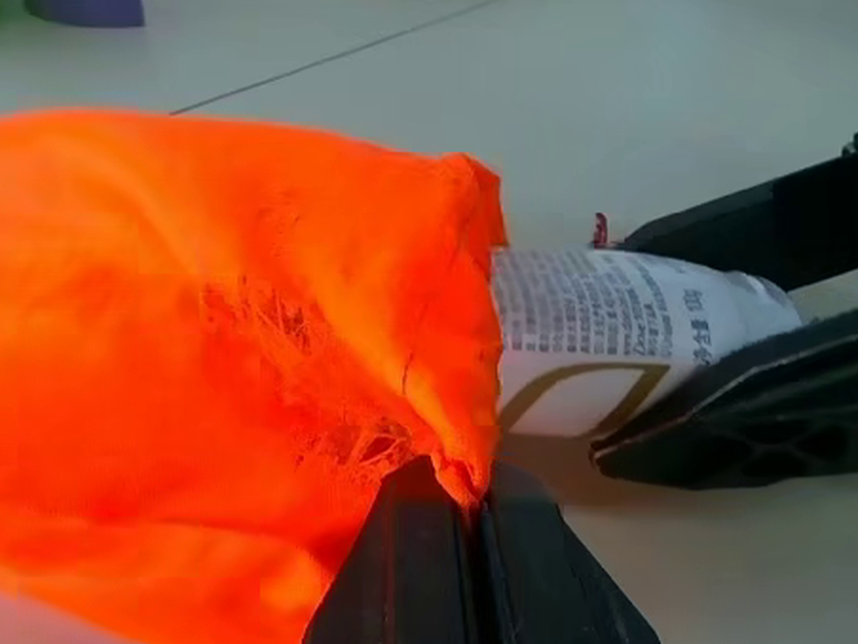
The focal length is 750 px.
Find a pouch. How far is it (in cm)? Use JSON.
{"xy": [114, 331], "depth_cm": 12.1}
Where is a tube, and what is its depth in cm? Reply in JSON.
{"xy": [608, 331], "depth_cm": 13.0}
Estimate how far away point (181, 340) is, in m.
0.117
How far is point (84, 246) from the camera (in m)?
0.127
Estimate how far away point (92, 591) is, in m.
0.121
